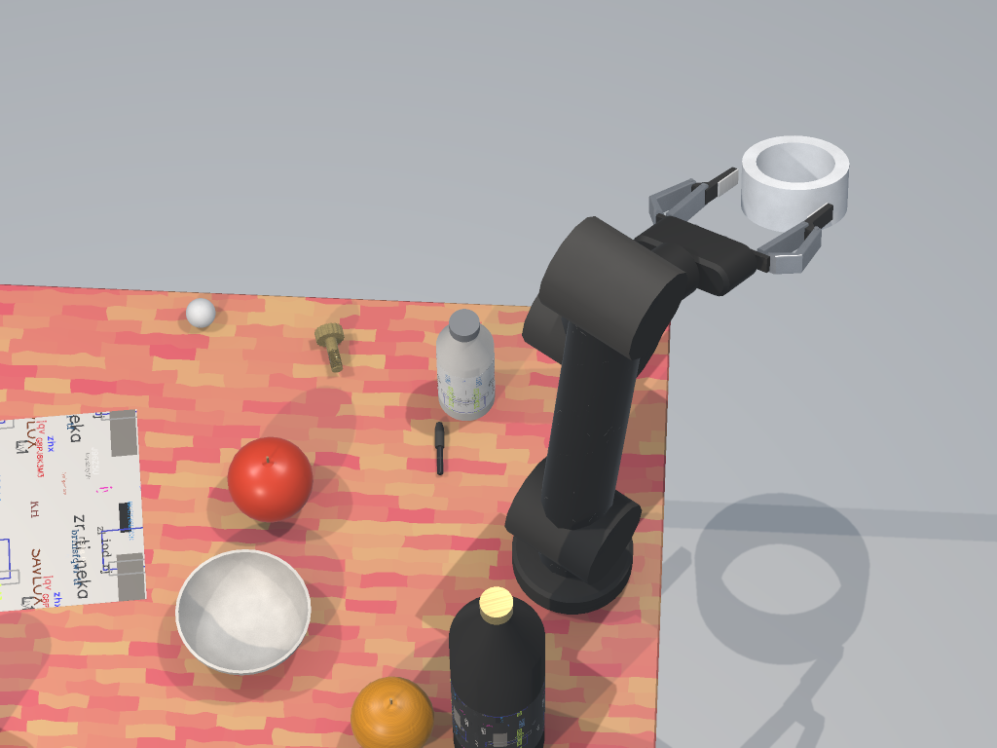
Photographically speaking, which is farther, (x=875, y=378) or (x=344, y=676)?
(x=875, y=378)

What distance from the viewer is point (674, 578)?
447.8 cm

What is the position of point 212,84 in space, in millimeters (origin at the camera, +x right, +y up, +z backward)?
(-352, 357, -4795)

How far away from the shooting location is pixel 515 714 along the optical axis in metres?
3.582

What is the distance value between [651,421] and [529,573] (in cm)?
22.4

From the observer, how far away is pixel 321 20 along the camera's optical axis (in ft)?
15.871

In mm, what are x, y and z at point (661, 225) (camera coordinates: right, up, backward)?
(153, 140, -3656)

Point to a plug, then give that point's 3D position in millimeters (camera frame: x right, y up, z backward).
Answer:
(439,446), at (-59, -72, -3873)

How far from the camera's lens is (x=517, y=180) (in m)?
4.728

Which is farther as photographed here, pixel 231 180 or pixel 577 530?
pixel 231 180

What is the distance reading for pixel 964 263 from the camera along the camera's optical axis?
15.318 feet

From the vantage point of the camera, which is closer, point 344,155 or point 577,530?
point 577,530

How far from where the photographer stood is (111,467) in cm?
387.2

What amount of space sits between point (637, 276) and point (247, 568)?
0.620 meters

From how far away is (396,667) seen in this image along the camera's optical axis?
148.39 inches

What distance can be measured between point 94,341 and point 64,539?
0.730 ft

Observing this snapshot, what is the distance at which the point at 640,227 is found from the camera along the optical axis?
184.87 inches

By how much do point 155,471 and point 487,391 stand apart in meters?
0.340
